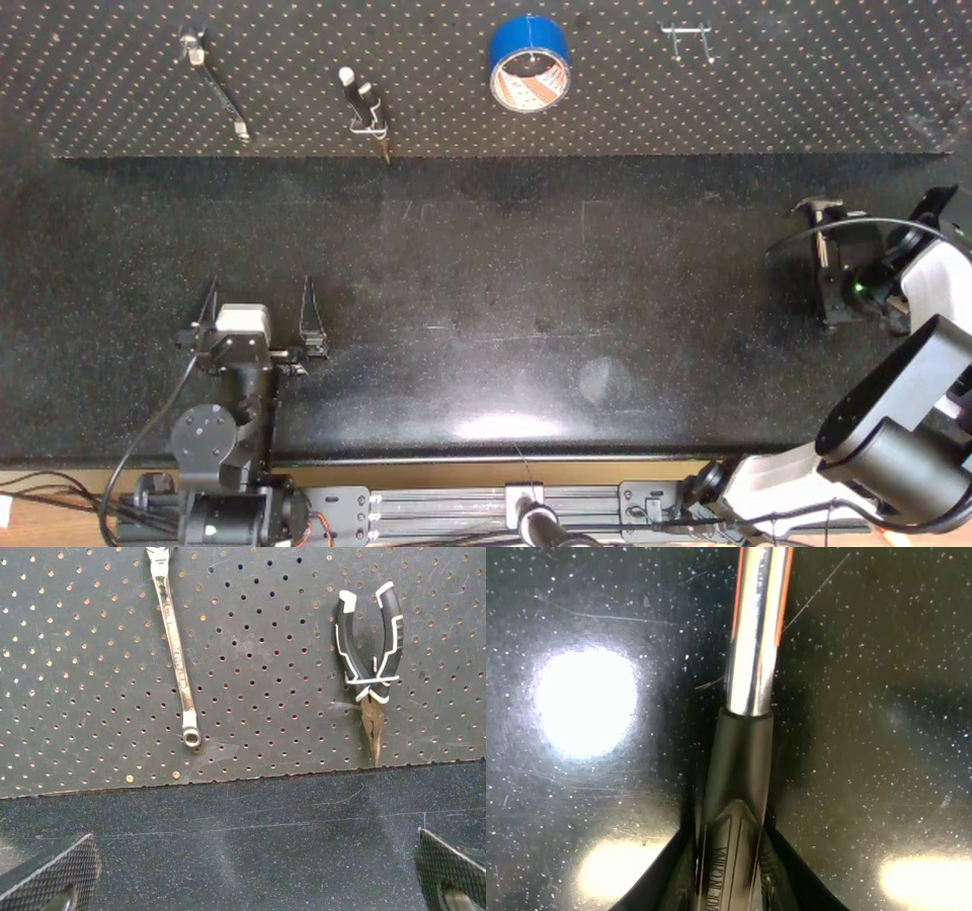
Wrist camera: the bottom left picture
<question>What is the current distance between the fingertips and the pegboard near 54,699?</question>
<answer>31.3 centimetres</answer>
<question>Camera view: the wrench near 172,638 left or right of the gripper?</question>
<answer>left</answer>
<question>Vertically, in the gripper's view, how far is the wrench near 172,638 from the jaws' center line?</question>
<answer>up: 1.6 centimetres</answer>
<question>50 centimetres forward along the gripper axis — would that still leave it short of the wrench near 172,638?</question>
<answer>no</answer>
